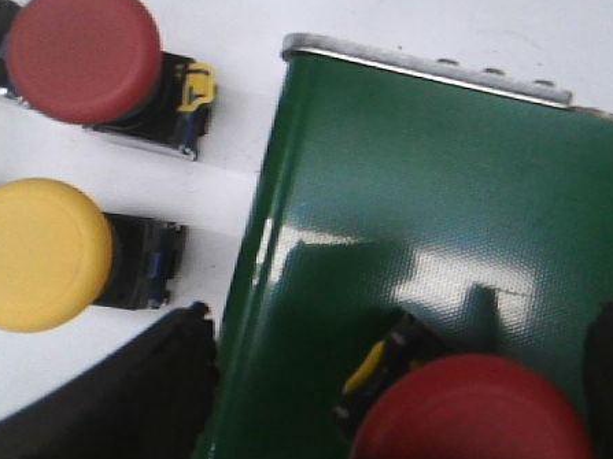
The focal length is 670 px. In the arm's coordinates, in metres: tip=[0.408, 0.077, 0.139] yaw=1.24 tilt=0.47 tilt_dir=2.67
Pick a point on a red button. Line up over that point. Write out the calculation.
Red button: pixel (82, 52)
Going straight down, the gripper lands at: (400, 391)
Error right in the picture ≈ -0.078 m
Error up in the picture ≈ 0.075 m
Picture right, in the arm's axes = (cos(yaw), sin(yaw)) = (cos(1.24), sin(1.24)) = (0.325, 0.946)
Picture up, in the arm's axes = (-sin(yaw), cos(yaw)) = (-0.946, 0.325)
Move = error right · picture right + error up · picture up = -0.078 · (0.325, 0.946) + 0.075 · (-0.946, 0.325) = (-0.096, -0.049) m
New position = tip + move = (0.408, 0.077) + (-0.096, -0.049) = (0.312, 0.028) m
Length of the move = √((-0.096)² + (-0.049)²) = 0.108 m
Lined up before the move (within 0.02 m)? 0.108 ≥ 0.02, so no
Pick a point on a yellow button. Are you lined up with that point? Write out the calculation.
Yellow button: pixel (37, 237)
Going straight down, the gripper lands at: (400, 391)
Error right in the picture ≈ -0.085 m
Error up in the picture ≈ 0.027 m
Picture right, in the arm's axes = (cos(yaw), sin(yaw)) = (cos(1.24), sin(1.24)) = (0.325, 0.946)
Picture up, in the arm's axes = (-sin(yaw), cos(yaw)) = (-0.946, 0.325)
Move = error right · picture right + error up · picture up = -0.085 · (0.325, 0.946) + 0.027 · (-0.946, 0.325) = (-0.053, -0.072) m
New position = tip + move = (0.408, 0.077) + (-0.053, -0.072) = (0.355, 0.005) m
Length of the move = √((-0.053)² + (-0.072)²) = 0.089 m
Lined up (within 0.02 m)? 0.089 ≥ 0.02, so no
